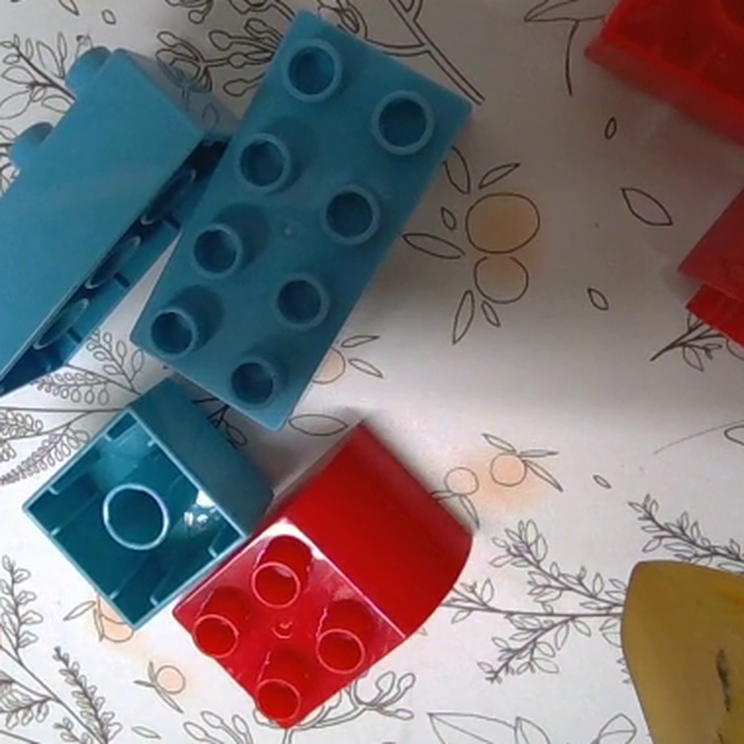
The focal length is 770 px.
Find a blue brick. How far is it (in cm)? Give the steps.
Location: (344, 138)
Endpoints: (200, 384), (387, 57)
Size in the image = sqrt((387 - 200)**2 + (384 - 57)**2) = 377 px
True size ~ 6.2 cm
Distance = focal length * true size / size in the image = 770 * 6.2 / 377 = 12.7 cm
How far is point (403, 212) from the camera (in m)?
0.12
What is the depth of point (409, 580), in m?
0.14
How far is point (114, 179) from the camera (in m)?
0.12
